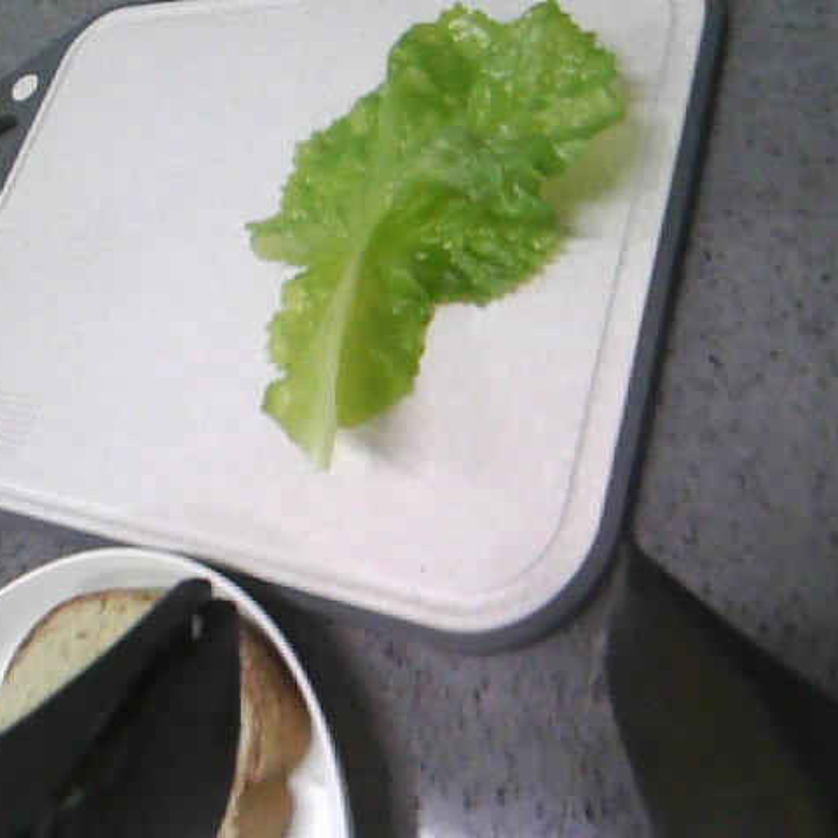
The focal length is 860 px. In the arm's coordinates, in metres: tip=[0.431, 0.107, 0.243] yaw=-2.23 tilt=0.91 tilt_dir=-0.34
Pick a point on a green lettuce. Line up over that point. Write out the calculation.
Green lettuce: pixel (412, 210)
Spot straight below the gripper: (611, 735)
Error right in the picture ≈ -0.036 m
Error up in the picture ≈ 0.157 m
Picture right, in the arm's axes = (cos(yaw), sin(yaw)) = (cos(-2.23), sin(-2.23)) = (-0.612, -0.790)
Picture up, in the arm's axes = (-sin(yaw), cos(yaw)) = (0.790, -0.612)
Move = error right · picture right + error up · picture up = -0.036 · (-0.612, -0.790) + 0.157 · (0.790, -0.612) = (0.146, -0.068) m
Goal = tip + move = (0.431, 0.107) + (0.146, -0.068) = (0.577, 0.039) m
Length of the move = √(0.146² + (-0.068)²) = 0.161 m
Lined up before moving (within 0.02 m)? 0.161 ≥ 0.02, so no
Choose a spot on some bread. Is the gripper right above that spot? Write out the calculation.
Bread: pixel (86, 624)
Spot straight below the gripper: (611, 735)
Error right in the picture ≈ -0.137 m
Error up in the picture ≈ 0.035 m
Picture right, in the arm's axes = (cos(yaw), sin(yaw)) = (cos(-2.23), sin(-2.23)) = (-0.612, -0.790)
Picture up, in the arm's axes = (-sin(yaw), cos(yaw)) = (0.790, -0.612)
Move = error right · picture right + error up · picture up = -0.137 · (-0.612, -0.790) + 0.035 · (0.790, -0.612) = (0.111, 0.087) m
Goal = tip + move = (0.431, 0.107) + (0.111, 0.087) = (0.542, 0.194) m
Length of the move = √(0.111² + 0.087²) = 0.141 m
Lined up (within 0.02 m)? 0.141 ≥ 0.02, so no
